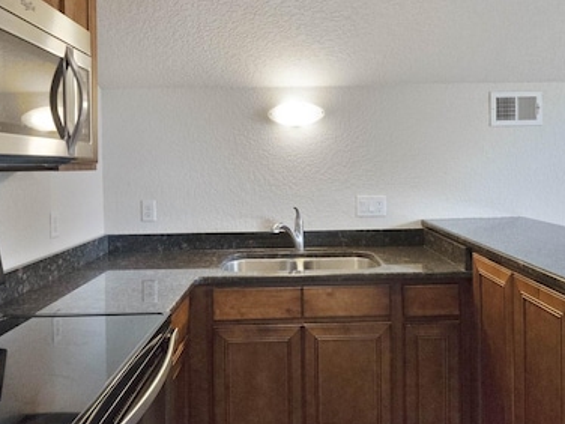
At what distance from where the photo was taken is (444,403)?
79.7 inches

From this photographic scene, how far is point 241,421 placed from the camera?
205 cm

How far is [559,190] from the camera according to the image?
2.54m

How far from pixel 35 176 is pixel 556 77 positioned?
269cm

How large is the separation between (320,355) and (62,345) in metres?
1.12

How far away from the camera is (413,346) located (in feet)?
6.62

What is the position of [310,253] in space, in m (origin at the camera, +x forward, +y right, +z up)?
(2.48, 0.16, -0.21)

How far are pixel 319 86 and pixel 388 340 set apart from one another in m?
1.36

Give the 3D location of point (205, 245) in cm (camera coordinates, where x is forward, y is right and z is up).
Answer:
(258, -43, -18)

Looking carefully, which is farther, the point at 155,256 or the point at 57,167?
the point at 155,256

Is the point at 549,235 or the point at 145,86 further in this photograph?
the point at 145,86

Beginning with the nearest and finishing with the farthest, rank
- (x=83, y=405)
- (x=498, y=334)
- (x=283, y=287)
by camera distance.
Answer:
(x=83, y=405) < (x=498, y=334) < (x=283, y=287)

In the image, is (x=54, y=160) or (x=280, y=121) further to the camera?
(x=280, y=121)

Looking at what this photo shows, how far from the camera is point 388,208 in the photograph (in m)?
2.54

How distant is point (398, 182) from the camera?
2.53m

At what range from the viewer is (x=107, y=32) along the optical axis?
202 cm

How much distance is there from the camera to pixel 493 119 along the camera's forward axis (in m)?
2.49

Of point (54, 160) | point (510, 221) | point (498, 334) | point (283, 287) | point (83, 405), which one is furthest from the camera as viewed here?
point (510, 221)

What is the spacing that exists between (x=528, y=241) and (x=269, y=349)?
3.85ft

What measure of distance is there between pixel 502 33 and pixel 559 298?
1.38m

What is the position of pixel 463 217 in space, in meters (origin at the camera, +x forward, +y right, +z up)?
(2.55, 1.05, -0.02)

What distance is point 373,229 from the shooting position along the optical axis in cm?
256

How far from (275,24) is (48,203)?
50.0 inches
